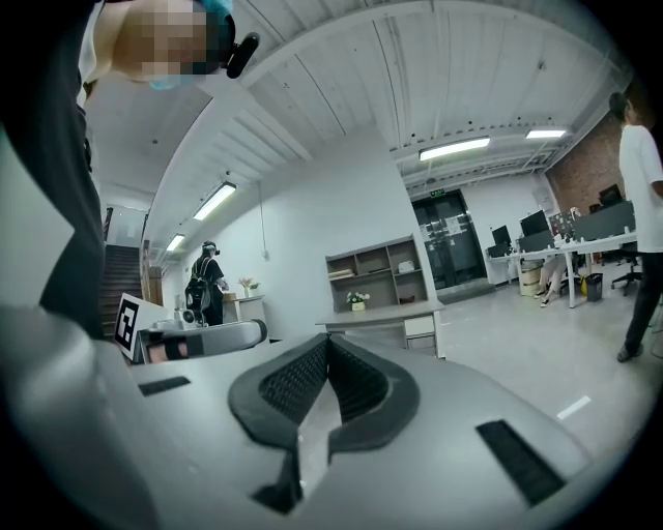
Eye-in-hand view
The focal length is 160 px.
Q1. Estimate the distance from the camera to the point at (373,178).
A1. Relative to the camera, the point at (373,178) sits at a depth of 5.2 ft.

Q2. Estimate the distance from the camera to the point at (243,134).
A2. Relative to the camera, the point at (243,134) sits at a depth of 4.7 ft.

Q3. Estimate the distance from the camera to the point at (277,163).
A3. Relative to the camera, the point at (277,163) sits at a depth of 6.8 ft.

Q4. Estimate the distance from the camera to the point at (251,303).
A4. Relative to the camera, the point at (251,303) sits at a depth of 5.7 ft.

